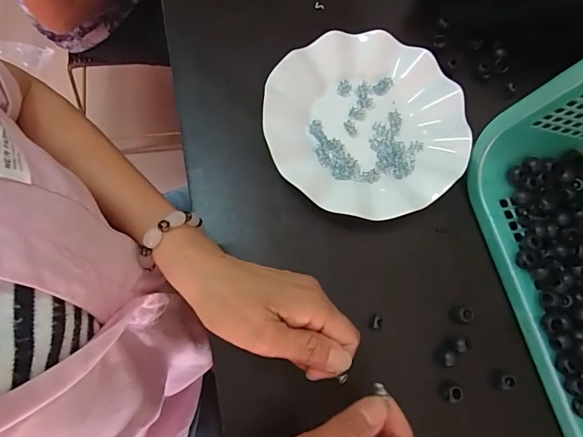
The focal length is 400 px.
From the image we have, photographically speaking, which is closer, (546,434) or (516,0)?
(546,434)

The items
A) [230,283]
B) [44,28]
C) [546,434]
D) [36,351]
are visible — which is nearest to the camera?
[36,351]

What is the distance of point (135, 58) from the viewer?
0.821 m

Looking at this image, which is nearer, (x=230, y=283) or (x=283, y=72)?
(x=230, y=283)

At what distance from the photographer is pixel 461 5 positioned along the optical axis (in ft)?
1.323

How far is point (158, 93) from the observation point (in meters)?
1.012

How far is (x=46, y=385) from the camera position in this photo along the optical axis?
6.97 inches

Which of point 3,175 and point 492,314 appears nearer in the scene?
point 3,175

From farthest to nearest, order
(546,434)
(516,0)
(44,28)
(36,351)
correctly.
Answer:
1. (44,28)
2. (516,0)
3. (546,434)
4. (36,351)

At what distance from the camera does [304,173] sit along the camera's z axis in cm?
35.7

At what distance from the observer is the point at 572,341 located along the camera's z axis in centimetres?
31.4

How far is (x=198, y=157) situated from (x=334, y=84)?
149mm

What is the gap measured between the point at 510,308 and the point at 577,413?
8.8 cm

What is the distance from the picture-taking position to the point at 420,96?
0.386 m

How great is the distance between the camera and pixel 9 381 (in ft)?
0.552

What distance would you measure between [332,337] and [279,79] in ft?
0.782

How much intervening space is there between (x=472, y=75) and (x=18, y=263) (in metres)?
0.424

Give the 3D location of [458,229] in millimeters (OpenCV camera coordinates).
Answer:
(152, 10, 364)

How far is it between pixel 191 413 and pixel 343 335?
0.221 meters

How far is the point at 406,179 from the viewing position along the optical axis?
0.364 meters

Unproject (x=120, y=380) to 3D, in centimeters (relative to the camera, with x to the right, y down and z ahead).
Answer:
(-10.8, 10.2, 25.3)

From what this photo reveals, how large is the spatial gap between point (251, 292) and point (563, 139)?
1.030 ft

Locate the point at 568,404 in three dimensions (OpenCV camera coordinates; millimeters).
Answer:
(218, 147, 315)
